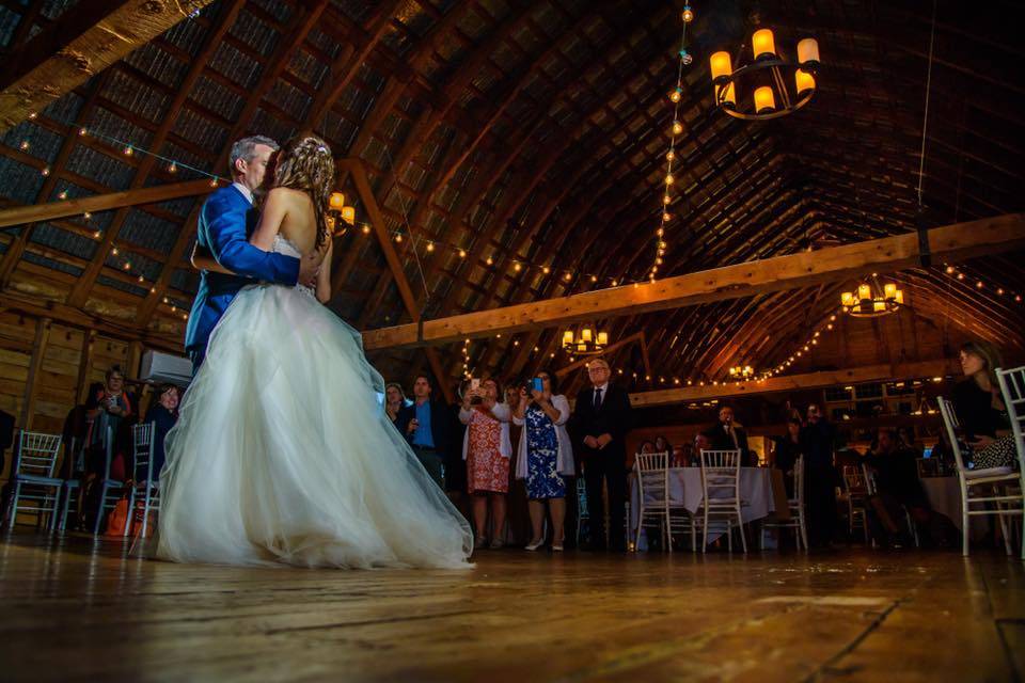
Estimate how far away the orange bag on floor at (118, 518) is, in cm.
612.1
